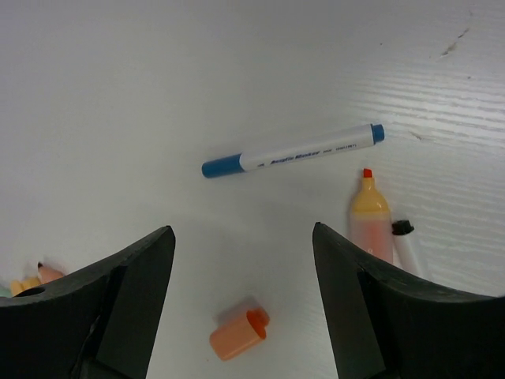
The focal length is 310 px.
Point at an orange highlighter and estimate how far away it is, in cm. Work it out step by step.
Pixel: (371, 215)
Edges: (350, 215), (390, 215)
Size in the image = 390 - 350 = 40 px
Real size ≈ 2.3 cm
Distance = focal length · real size / size in the image = 310 · 2.3 / 40 = 17.8 cm
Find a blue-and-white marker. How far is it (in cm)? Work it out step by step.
Pixel: (358, 137)
Edges: (202, 172), (384, 131)
Size in the image = √((384 - 202)² + (172 - 131)²) = 187 px
Real size ≈ 12.3 cm
Distance = focal length · real size / size in the image = 310 · 12.3 / 187 = 20.4 cm
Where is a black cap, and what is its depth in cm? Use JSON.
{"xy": [402, 227], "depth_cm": 18.7}
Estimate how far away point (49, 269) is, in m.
0.284
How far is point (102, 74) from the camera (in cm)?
25.2
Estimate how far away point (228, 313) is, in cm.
23.7
